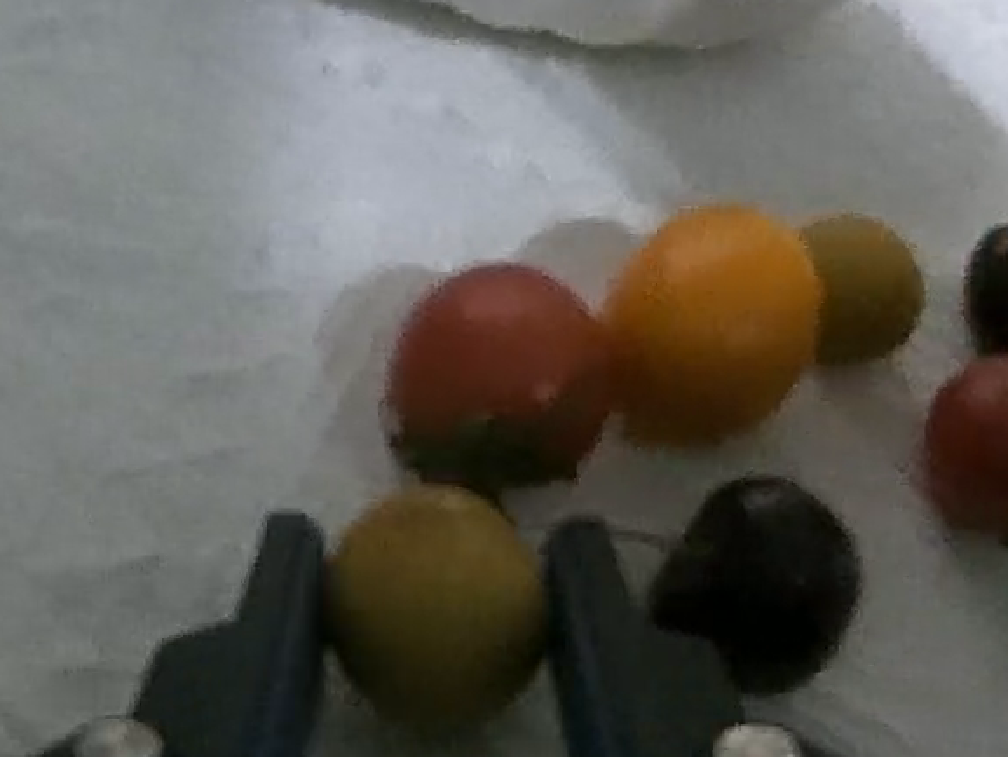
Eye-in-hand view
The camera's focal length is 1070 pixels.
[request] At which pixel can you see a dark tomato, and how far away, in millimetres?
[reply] x=759, y=578, 120 mm
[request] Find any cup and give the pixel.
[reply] I'd need a view that shows the cup, and this one doesn't.
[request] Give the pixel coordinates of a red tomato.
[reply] x=501, y=377
